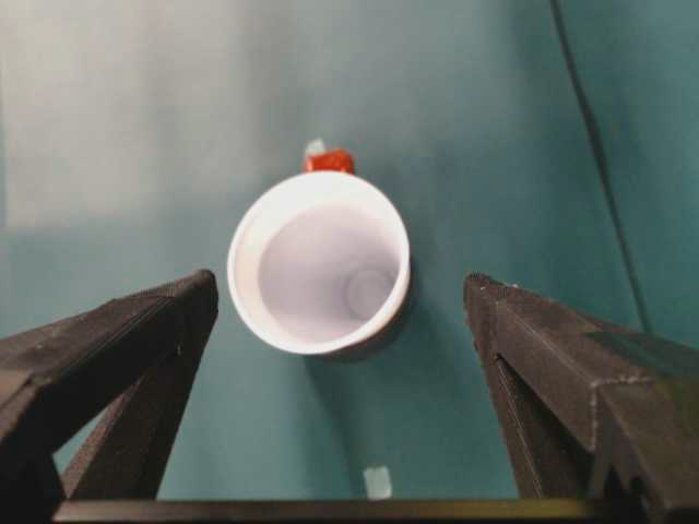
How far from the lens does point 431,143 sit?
38.9cm

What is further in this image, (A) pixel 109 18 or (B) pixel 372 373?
(A) pixel 109 18

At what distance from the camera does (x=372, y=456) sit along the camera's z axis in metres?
0.353

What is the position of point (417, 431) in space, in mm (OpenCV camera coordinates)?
(28, 71, 354)

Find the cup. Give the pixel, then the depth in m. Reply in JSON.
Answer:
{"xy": [319, 263], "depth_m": 0.348}

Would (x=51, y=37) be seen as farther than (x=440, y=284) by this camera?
Yes

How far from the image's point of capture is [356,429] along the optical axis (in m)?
0.357

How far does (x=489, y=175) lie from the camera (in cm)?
38.2

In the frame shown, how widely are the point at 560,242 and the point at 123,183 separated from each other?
9.91 inches

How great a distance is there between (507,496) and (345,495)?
82 mm

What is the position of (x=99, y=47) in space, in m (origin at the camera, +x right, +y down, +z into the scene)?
(-0.164, -0.154, 0.422)

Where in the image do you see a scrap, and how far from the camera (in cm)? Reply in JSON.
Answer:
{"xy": [377, 480], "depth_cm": 35.0}

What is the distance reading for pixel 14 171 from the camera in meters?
0.408

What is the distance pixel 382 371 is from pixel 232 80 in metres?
0.197

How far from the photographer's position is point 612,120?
384 millimetres

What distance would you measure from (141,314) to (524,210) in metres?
0.313

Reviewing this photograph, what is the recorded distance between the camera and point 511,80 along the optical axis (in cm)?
39.4

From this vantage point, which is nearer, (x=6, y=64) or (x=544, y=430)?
(x=544, y=430)

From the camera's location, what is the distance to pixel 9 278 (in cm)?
39.2
